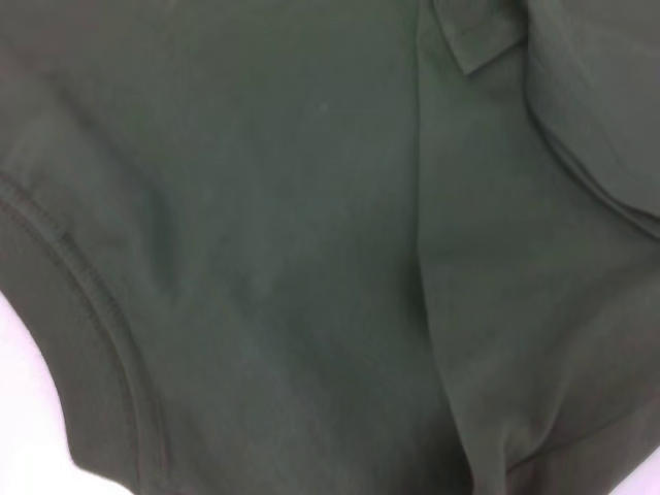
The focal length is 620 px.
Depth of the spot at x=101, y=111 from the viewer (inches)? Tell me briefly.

The depth of the spot at x=101, y=111 is 8.7in.

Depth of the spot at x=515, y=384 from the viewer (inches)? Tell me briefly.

The depth of the spot at x=515, y=384 is 8.4in.

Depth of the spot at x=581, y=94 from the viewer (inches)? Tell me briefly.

The depth of the spot at x=581, y=94 is 9.1in.

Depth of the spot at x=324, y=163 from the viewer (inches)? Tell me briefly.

The depth of the spot at x=324, y=163 is 8.8in.

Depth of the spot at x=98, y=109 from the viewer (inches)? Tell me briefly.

The depth of the spot at x=98, y=109 is 8.7in.

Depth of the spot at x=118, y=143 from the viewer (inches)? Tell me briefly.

The depth of the spot at x=118, y=143 is 8.6in.

